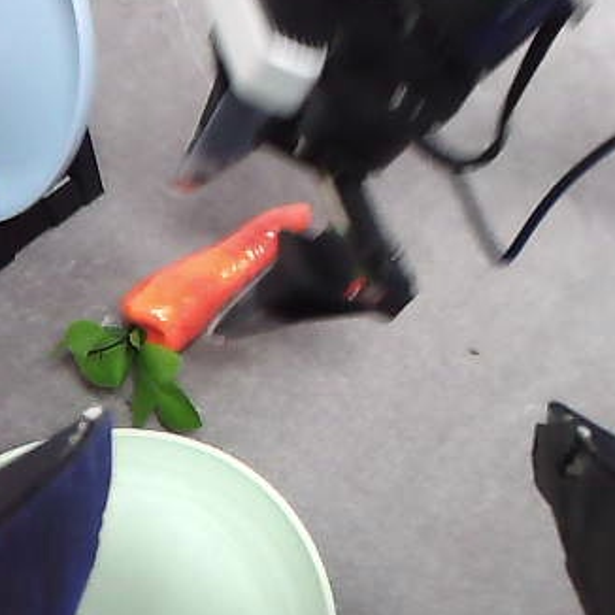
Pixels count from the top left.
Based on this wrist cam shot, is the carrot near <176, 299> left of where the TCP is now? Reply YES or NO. YES
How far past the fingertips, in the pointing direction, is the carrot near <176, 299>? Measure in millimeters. The carrot near <176, 299>: 289 mm.
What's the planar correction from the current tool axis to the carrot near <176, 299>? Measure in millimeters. Move 77 mm to the left and 100 mm down.
